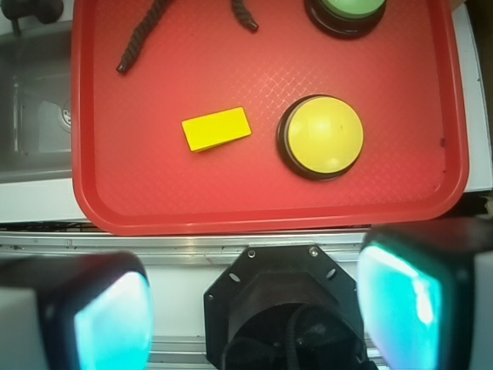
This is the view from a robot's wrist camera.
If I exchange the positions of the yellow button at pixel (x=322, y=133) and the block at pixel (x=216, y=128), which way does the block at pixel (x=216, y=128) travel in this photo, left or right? right
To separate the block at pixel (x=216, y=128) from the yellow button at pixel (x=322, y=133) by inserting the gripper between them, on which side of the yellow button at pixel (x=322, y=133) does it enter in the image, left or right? left
